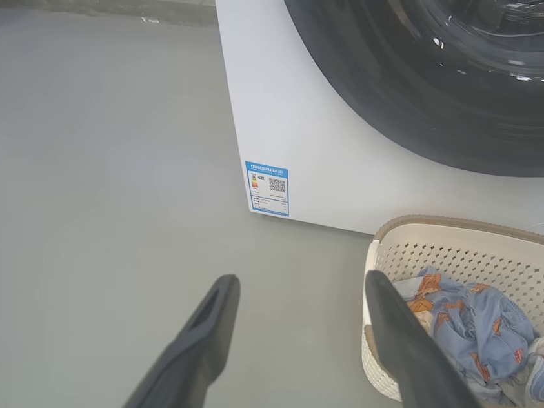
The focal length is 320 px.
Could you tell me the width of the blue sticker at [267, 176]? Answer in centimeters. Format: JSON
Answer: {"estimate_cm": 6}
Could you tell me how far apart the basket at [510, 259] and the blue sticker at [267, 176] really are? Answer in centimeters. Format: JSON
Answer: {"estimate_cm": 36}
